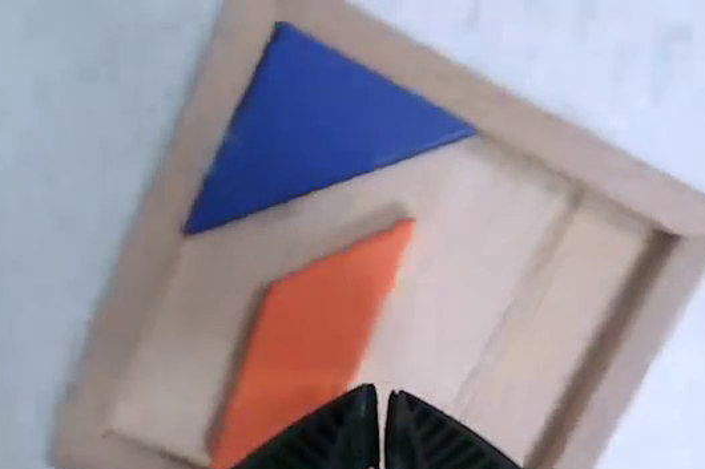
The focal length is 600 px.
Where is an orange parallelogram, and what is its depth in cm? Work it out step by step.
Pixel: (309, 332)
Edge pixels: (253, 323), (359, 368)
Size in pixels = √((359 - 253)² + (368 - 323)²) = 115 px
Real size ≈ 2.8 cm
Distance from the camera = focal length · real size / size in pixels = 600 · 2.8 / 115 = 14.6 cm
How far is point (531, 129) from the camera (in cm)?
13.6
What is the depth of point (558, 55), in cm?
13.2
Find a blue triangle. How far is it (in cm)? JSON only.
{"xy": [315, 126], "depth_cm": 13.5}
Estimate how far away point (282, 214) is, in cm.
14.1
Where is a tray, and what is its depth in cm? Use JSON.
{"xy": [593, 332], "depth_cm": 15.0}
